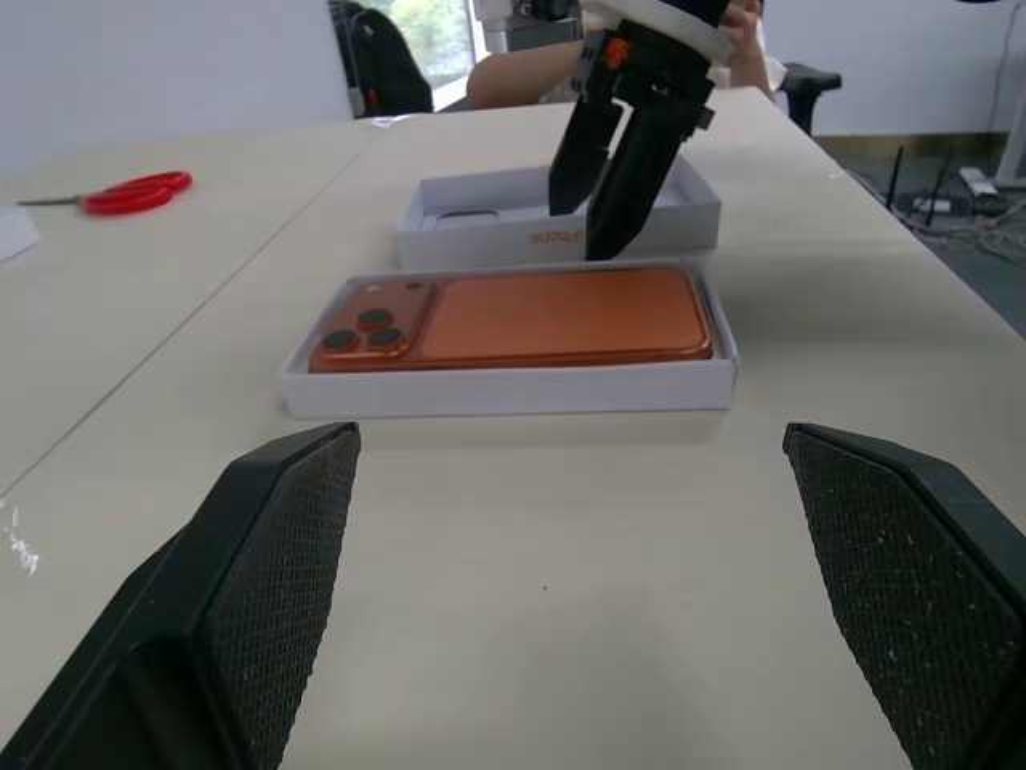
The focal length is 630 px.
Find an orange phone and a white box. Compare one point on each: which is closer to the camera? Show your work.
Orange phone: pixel (635, 313), depth ≈ 25.4 cm
White box: pixel (675, 385), depth ≈ 22.8 cm
Compare the depths: 22.8 < 25.4
Closer to the camera: white box
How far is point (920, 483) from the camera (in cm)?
7.2
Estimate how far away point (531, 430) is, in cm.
23.4
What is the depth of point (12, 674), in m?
0.17
